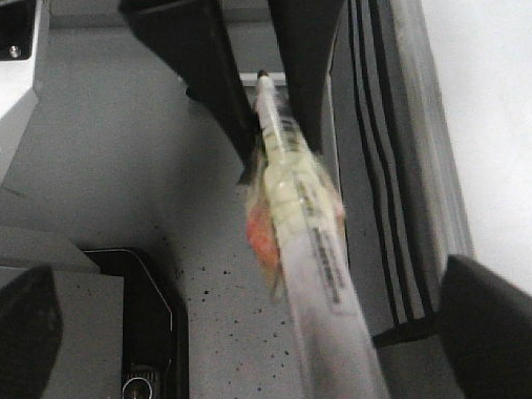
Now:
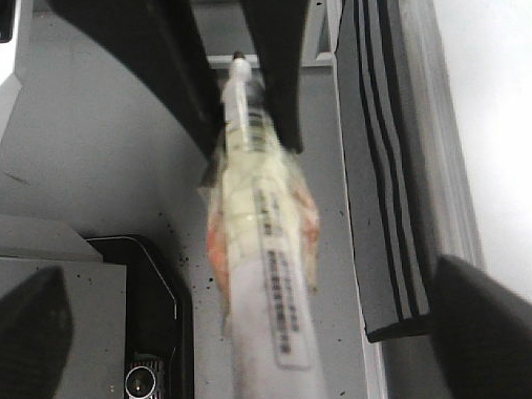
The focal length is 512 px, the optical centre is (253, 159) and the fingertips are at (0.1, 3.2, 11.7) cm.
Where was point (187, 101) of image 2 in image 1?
[232, 111]
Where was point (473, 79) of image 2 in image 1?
[463, 96]
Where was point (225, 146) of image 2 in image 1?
[263, 148]
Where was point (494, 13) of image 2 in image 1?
[481, 37]
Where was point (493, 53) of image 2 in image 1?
[481, 72]
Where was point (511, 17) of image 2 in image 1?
[497, 40]
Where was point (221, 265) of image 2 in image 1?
[267, 244]
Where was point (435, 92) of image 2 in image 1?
[429, 109]
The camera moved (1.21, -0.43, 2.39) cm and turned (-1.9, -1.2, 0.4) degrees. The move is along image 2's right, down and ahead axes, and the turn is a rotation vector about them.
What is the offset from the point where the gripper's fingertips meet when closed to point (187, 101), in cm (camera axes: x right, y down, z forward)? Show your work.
In image 1: (232, 111)
Lens distortion: small
With the camera's turn undone = (232, 111) rotated by (1.9, 1.2, -0.4) degrees = (242, 94)
Shift in x = 242 − 187 = 55 px
Pixels from centre = 242 − 253 = -11 px
Depth = (focal length × move right − pixels from centre × move ahead) ÷ shift = (512 × 1.21 − (-11) × 2.39) ÷ 55 = (619.52 − (-26.29)) ÷ 55 = 645.81 ÷ 55 = 11.7 cm
Right of the camera = (x − centre x) × depth ÷ focal length = (187 − 253) × 11.7 ÷ 512 = -1.5 cm
Down from the camera = (y − centre y) × depth ÷ focal length = (101 − 159) × 11.7 ÷ 512 = -1.3 cm
From the fingertips = (right, down, depth) − fingertips = (-1.5, -1.3, 11.7) − (0.1, 3.2, 11.7) = (-1.6, -4.5, 0.0) cm
Would the fingertips close on that exact spot? no
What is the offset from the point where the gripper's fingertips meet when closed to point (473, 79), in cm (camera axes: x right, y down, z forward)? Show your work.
In image 1: (463, 96)
Lens distortion: small
With the camera's turn undone = (463, 96) rotated by (1.9, 1.2, -0.4) degrees = (476, 77)
Shift in x = 476 − 473 = 3 px, too small to triangulate
Depth ≈ 25.3 cm
Right of the camera = (x − centre x) × depth ÷ focal length = (473 − 253) × 25.3 ÷ 512 = 10.9 cm
Down from the camera = (y − centre y) × depth ÷ focal length = (79 − 159) × 25.3 ÷ 512 = -4.0 cm
From the fingertips = (right, down, depth) − fingertips = (10.9, -4.0, 25.3) − (0.1, 3.2, 11.7) = (10.8, -7.2, 13.6) cm
Would the fingertips close on that exact spot? no
